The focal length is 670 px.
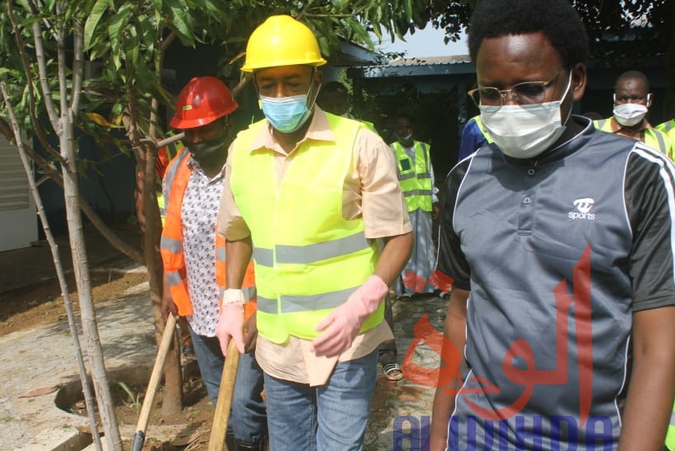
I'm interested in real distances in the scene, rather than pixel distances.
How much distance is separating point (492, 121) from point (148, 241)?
8.47 ft

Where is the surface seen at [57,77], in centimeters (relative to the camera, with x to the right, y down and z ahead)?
(-138, -72, 329)

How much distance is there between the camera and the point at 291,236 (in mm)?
2179

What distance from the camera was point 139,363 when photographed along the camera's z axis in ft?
14.7

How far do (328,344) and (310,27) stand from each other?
190 cm

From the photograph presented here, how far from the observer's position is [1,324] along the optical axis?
585 cm

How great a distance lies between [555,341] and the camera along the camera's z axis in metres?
1.39

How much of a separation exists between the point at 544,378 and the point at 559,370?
5 centimetres

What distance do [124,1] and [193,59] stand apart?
9151 mm

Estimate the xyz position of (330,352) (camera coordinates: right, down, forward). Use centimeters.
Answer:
(-2, 39, 204)

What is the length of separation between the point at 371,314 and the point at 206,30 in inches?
51.3

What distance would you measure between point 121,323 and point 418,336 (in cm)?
253

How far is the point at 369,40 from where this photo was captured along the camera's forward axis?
121 inches

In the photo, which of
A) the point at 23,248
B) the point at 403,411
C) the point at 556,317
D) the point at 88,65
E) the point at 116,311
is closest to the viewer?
the point at 556,317

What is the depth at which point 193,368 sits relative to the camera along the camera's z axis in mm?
4566

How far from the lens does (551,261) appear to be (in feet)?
4.57

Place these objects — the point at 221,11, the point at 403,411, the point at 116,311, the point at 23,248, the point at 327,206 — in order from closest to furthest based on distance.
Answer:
the point at 327,206 → the point at 221,11 → the point at 403,411 → the point at 116,311 → the point at 23,248

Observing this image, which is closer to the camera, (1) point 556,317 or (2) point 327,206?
(1) point 556,317

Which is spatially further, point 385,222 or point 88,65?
point 88,65

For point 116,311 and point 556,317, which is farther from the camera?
point 116,311

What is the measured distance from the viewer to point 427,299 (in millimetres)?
6876

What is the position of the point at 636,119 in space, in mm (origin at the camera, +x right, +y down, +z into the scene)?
(2049, -724, 4553)

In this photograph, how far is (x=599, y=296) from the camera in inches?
52.8
